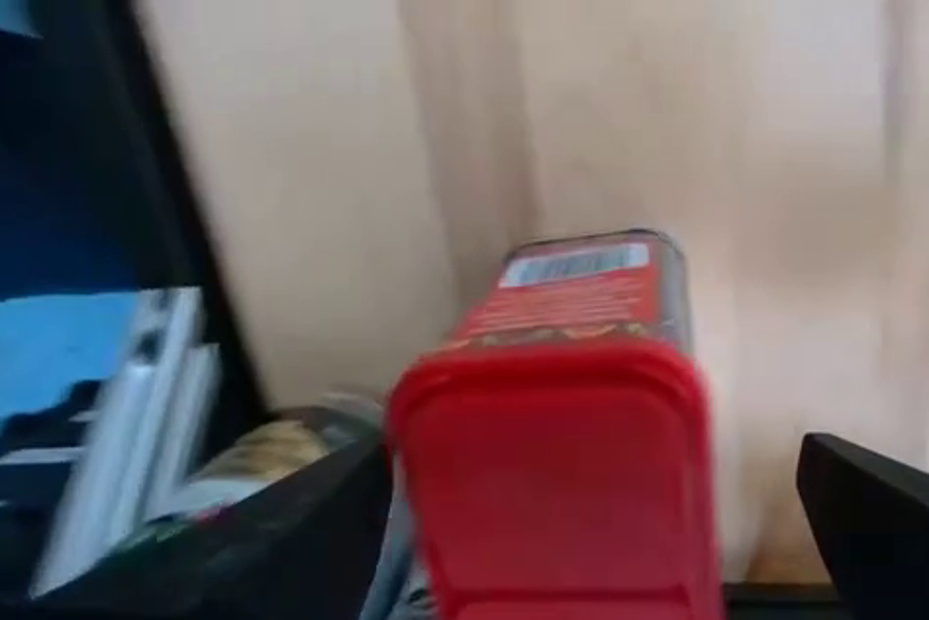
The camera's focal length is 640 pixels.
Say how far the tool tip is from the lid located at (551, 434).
The lid located at (551, 434) is located 2 cm from the end effector's fingertips.
